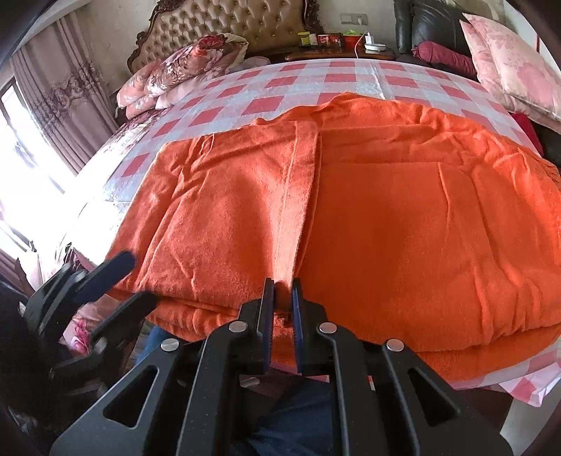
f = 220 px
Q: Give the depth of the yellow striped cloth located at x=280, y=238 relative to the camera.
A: yellow striped cloth not visible
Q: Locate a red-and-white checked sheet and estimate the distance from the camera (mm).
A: x=336, y=79, 308 millimetres
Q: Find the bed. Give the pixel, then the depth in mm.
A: x=245, y=91, 359 millimetres
